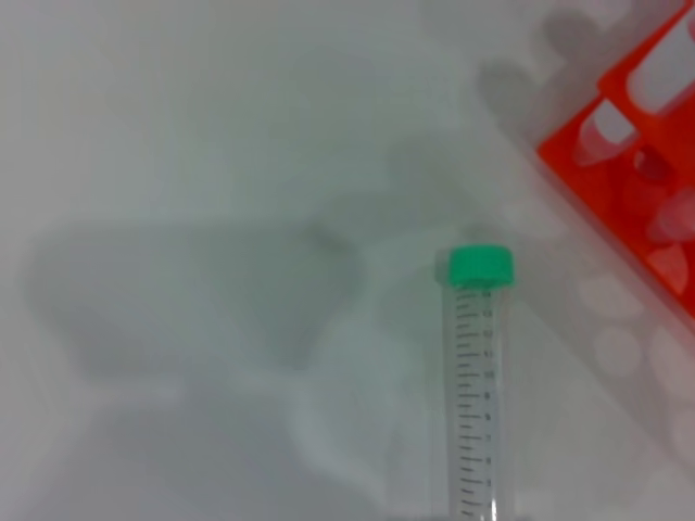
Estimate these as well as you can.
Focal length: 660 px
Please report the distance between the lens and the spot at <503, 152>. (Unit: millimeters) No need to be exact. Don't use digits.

Two hundred forty millimetres.

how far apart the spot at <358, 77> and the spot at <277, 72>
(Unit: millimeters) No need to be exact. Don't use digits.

Twenty-nine millimetres.

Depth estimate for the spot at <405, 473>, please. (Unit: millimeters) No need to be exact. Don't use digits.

Two hundred ten millimetres.

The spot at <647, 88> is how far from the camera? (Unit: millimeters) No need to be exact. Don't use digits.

One hundred eighty millimetres.

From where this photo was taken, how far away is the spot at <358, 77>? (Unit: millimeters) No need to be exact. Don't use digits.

Two hundred forty-one millimetres.

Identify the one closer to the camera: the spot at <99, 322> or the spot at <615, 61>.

The spot at <99, 322>.

